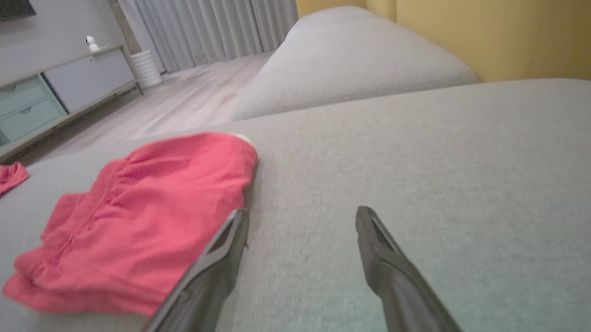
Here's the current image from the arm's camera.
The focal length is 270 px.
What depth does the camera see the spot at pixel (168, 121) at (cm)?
about 191.0cm
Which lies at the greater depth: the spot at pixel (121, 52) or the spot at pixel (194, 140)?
the spot at pixel (121, 52)
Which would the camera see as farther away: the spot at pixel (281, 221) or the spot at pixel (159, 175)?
the spot at pixel (159, 175)
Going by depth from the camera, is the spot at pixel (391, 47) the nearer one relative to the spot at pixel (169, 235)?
no
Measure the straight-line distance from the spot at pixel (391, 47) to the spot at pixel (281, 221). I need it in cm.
about 66.4cm
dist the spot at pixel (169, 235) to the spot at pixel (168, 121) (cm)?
about 194.9cm
